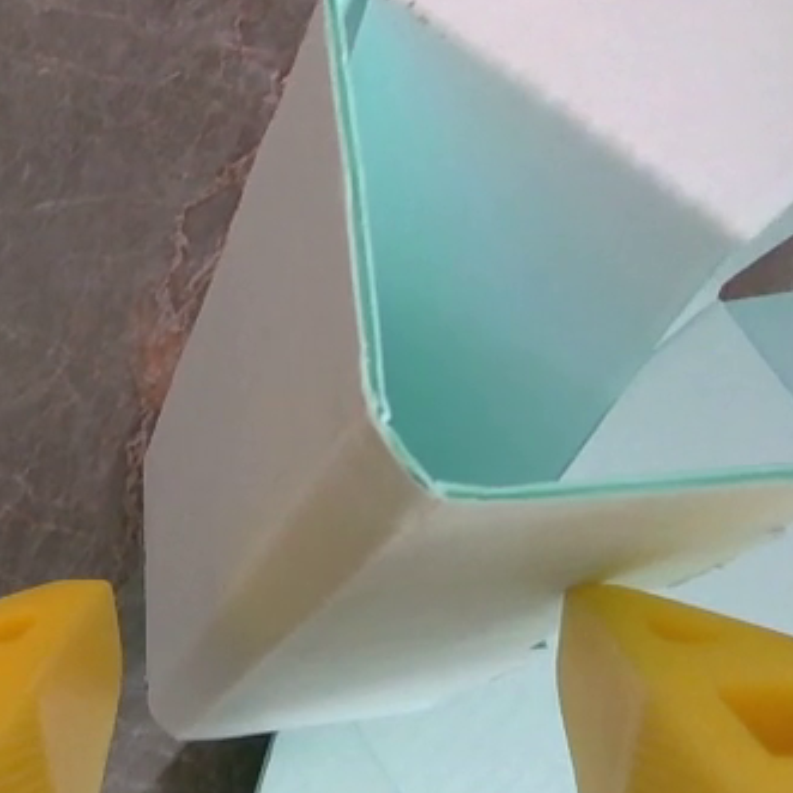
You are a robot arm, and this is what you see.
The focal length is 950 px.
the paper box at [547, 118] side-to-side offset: right 1.5 cm
